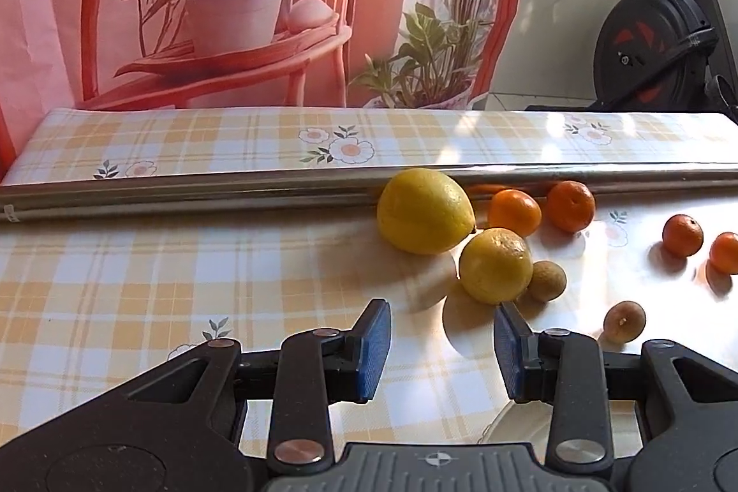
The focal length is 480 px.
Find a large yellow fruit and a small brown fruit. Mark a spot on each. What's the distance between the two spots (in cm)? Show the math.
Large yellow fruit: at (425, 214), depth ≈ 29.1 cm
Small brown fruit: at (549, 280), depth ≈ 29.5 cm
Difference across the image ≈ 8.9 cm
Depth difference = 29.5 - 29.1 = 0.4 cm
Total distance = √(difference across the image² + depth difference²) = √(8.9² + 0.4²) = 8.9 cm
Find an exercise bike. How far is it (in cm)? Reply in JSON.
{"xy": [663, 55], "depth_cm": 116.9}
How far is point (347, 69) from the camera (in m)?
0.766
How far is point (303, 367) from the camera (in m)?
0.085
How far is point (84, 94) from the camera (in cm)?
42.8
